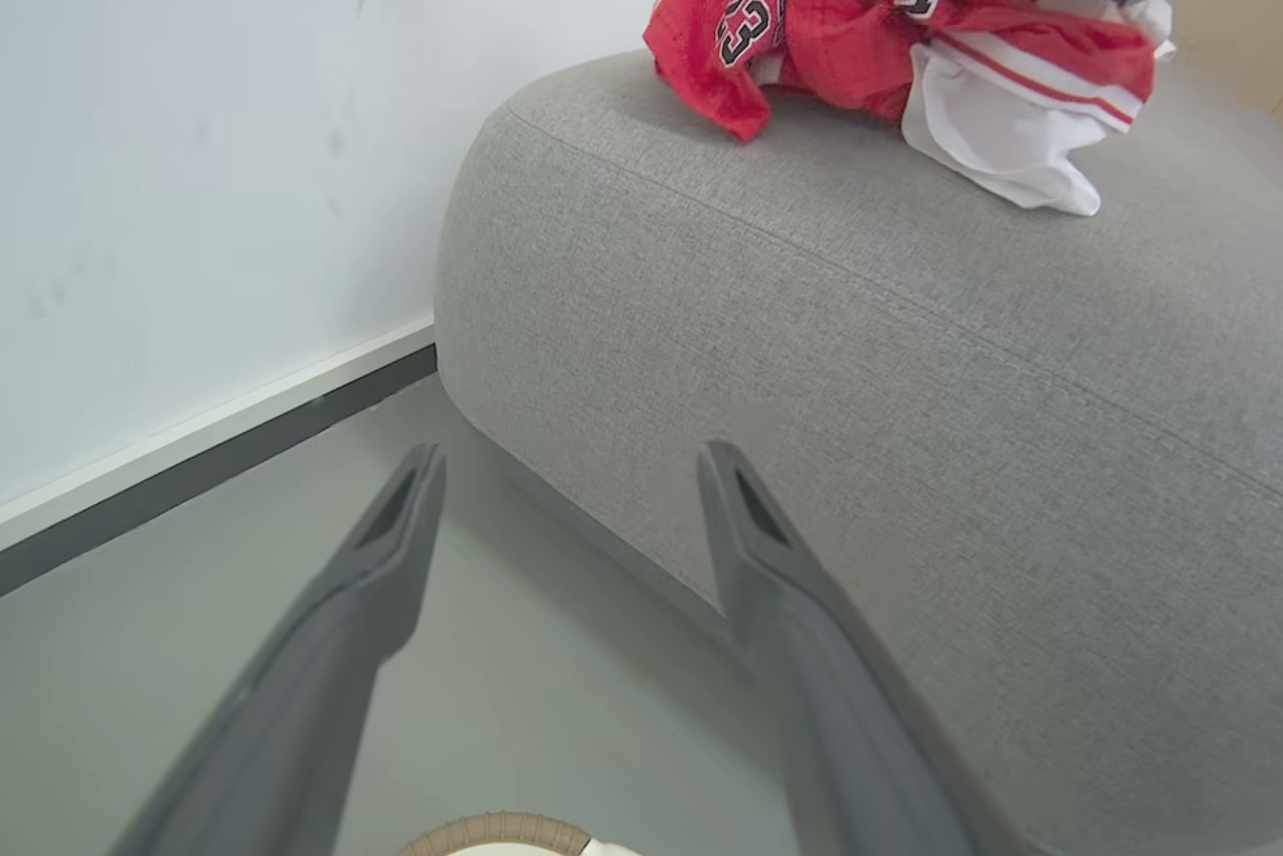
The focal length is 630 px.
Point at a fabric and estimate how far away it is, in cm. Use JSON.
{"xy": [1063, 410], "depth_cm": 25.4}
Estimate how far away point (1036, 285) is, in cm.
27.0
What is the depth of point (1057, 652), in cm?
27.0
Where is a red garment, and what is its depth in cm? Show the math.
Position in the image: (812, 8)
Edges: (646, 41), (1148, 41)
Size in the image = 1148 - 646 = 502 px
Actual size: about 23.0 cm
Depth = focal length * actual size / size in the image = 630 * 23.0 / 502 = 28.9 cm
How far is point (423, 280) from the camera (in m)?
0.60
